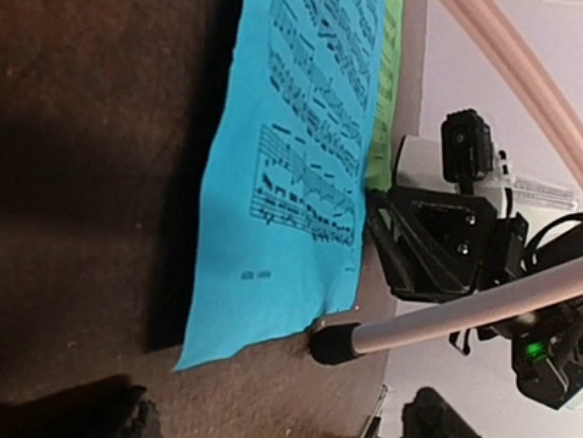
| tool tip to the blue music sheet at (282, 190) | 3.2 in |
